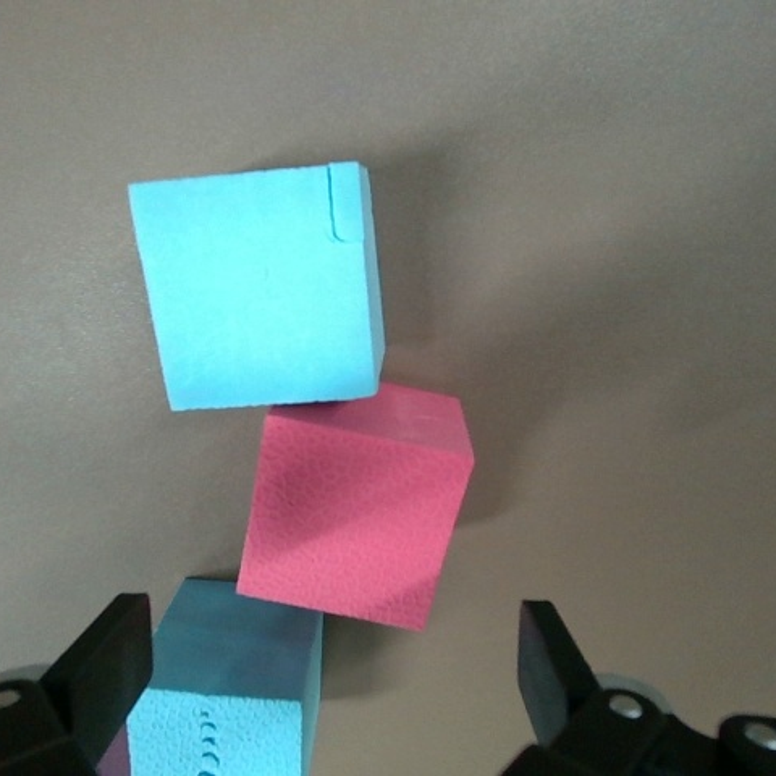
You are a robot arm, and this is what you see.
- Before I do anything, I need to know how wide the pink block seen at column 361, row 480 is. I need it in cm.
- 5.8 cm
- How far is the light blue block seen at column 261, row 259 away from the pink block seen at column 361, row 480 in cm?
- 6.6 cm
